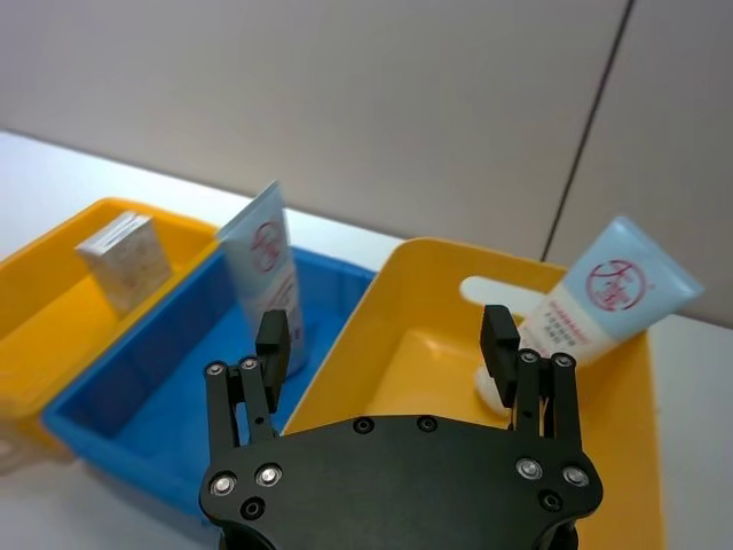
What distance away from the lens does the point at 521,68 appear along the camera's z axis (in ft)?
1.236

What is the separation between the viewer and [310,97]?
488mm

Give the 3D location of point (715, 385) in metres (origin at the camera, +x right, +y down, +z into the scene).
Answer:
(0.318, 0.103, 0.408)

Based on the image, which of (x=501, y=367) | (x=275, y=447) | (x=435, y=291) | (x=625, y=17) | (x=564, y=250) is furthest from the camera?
(x=564, y=250)

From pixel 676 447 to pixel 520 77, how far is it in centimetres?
33.6

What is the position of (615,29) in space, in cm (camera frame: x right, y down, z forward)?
(18.4, -18.1, 33.1)

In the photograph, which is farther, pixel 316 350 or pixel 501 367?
pixel 316 350

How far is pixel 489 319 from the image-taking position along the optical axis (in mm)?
174

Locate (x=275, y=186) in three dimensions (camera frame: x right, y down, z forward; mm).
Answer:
(-69, -64, 333)

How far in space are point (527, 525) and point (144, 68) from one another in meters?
0.643

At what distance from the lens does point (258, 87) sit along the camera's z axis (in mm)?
507

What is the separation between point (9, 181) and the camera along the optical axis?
67.8cm

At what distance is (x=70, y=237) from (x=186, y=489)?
336 mm

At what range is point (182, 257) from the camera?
51.2 cm

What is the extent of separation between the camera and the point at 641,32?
0.326m

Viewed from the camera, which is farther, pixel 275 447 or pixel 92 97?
pixel 92 97

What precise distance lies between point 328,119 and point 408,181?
0.367 ft

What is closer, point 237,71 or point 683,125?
point 683,125

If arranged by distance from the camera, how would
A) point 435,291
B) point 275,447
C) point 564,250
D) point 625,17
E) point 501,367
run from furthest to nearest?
point 564,250 → point 435,291 → point 625,17 → point 501,367 → point 275,447

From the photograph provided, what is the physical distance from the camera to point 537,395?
0.142m

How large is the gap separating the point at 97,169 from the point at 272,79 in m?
0.385

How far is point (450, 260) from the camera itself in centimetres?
38.5

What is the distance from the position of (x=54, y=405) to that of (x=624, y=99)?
0.486 m
